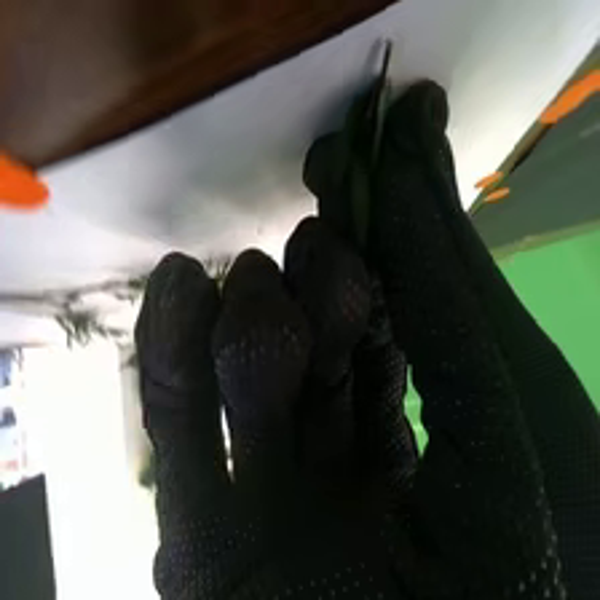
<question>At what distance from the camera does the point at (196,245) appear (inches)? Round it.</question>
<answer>~5 in</answer>
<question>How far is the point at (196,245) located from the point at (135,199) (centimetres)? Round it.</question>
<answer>~4 cm</answer>
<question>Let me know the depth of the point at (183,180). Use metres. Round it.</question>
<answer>~0.10 m</answer>
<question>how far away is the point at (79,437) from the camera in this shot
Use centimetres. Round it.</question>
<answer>~268 cm</answer>
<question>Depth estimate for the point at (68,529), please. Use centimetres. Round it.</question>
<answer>~264 cm</answer>
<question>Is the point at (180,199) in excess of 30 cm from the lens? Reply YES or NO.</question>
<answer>NO</answer>
